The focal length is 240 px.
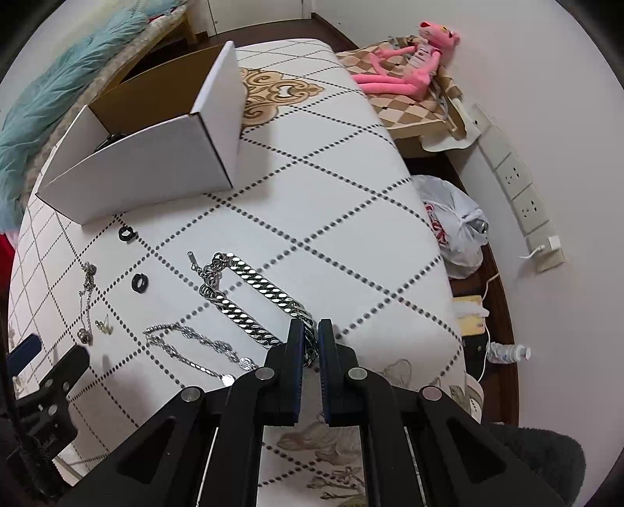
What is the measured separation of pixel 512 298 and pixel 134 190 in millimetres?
741

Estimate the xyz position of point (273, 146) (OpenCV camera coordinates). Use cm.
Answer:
(-2.9, -9.3, 17.1)

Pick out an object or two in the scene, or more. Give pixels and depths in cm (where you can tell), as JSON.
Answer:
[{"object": "chunky chain bracelet", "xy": [250, 296]}, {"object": "box", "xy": [156, 156], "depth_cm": 11.2}]

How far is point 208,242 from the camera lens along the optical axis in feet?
0.482

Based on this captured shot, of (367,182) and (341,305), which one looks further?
(367,182)

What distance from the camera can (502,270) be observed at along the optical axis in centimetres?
48.4

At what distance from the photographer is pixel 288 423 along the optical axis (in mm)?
64

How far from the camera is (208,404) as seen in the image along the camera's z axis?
6.3 centimetres

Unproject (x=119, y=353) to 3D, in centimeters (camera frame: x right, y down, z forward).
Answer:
(-13.7, 6.3, 12.3)

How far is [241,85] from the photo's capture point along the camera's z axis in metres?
0.171

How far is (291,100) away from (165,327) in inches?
8.60

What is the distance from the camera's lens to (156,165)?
0.119m

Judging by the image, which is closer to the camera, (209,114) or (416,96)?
(209,114)

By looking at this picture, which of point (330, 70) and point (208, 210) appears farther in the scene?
point (330, 70)

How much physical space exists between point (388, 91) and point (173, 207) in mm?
648

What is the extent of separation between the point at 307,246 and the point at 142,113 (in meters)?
0.233

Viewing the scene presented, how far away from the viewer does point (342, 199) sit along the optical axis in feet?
0.505

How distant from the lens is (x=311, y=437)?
110 millimetres
